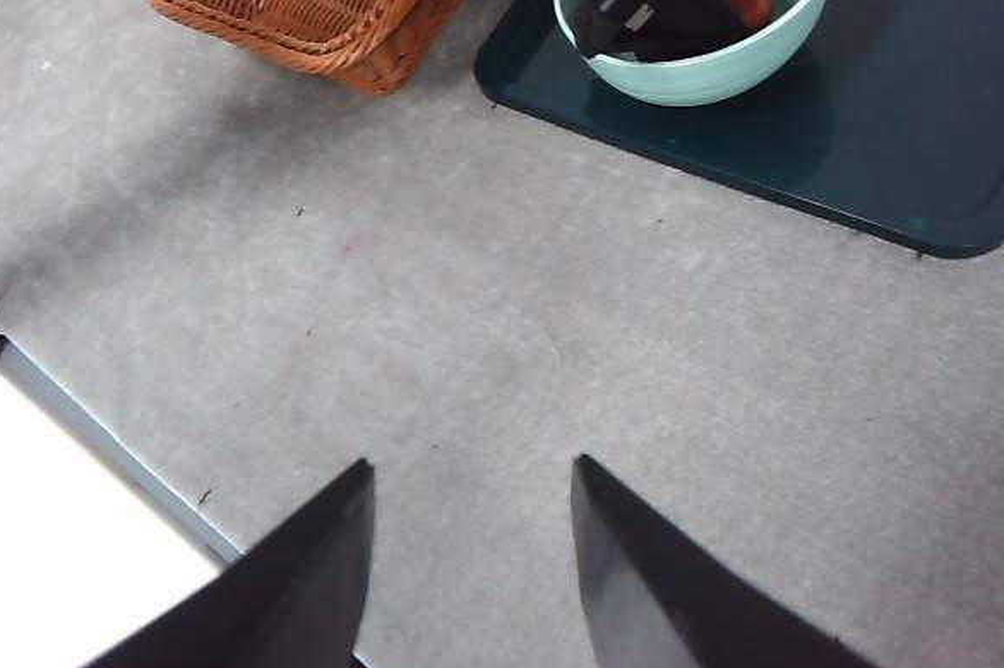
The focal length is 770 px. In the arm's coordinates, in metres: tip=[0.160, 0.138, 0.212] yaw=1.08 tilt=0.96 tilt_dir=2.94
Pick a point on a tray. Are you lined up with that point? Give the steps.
Tray: pixel (872, 136)
Where the gripper would land if lowered straight down: (669, 635)
Error right in the image ≈ 0.110 m
Error up in the image ≈ 0.190 m
Image right, in the arm's axes = (cos(yaw), sin(yaw)) = (cos(1.08), sin(1.08)) = (0.471, 0.882)
Image up, in the arm's axes = (-sin(yaw), cos(yaw)) = (-0.882, 0.471)
Move = error right × image right + error up × image up = 0.110 × (0.471, 0.882) + 0.190 × (-0.882, 0.471) = (-0.116, 0.187) m
Goal = tip + move = (0.160, 0.138) + (-0.116, 0.187) = (0.044, 0.325) m
Length of the move = √((-0.116)² + 0.187²) = 0.220 m
Lined up (within 0.02 m)? 0.220 ≥ 0.02, so no
